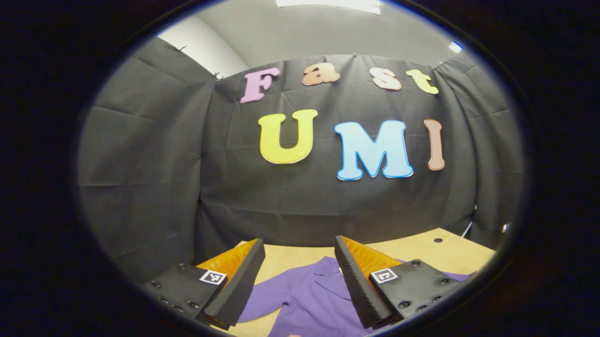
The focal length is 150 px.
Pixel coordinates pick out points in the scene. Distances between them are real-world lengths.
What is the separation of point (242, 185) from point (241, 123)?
49.0 cm

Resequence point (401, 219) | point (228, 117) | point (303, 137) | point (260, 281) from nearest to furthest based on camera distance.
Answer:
point (260, 281), point (401, 219), point (303, 137), point (228, 117)

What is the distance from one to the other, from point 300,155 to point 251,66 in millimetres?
3068

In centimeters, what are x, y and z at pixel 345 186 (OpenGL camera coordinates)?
(22.7, -8.3, -71.2)

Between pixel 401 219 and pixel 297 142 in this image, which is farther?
pixel 297 142

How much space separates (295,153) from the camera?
2.663 ft

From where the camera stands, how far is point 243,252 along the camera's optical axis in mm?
110

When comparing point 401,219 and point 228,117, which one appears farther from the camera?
point 228,117

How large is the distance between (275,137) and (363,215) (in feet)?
2.25

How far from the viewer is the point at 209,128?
1.02m

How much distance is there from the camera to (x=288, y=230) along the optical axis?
0.76 meters

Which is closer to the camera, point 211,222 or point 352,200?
point 352,200

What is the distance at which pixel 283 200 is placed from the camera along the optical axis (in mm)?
789

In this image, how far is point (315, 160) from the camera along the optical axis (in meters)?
0.77

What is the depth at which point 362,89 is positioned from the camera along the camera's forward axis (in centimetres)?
73.9

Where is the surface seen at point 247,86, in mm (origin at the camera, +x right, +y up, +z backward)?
(-434, 806, -1011)

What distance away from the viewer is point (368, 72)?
2.395 ft

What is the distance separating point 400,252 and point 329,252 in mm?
343

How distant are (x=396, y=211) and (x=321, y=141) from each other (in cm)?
57.4

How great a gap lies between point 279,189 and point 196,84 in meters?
1.32

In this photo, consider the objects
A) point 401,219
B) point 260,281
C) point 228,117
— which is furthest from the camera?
point 228,117

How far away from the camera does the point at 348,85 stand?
77.3cm

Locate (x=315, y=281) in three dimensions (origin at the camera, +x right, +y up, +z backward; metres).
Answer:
(0.056, -0.422, -0.374)
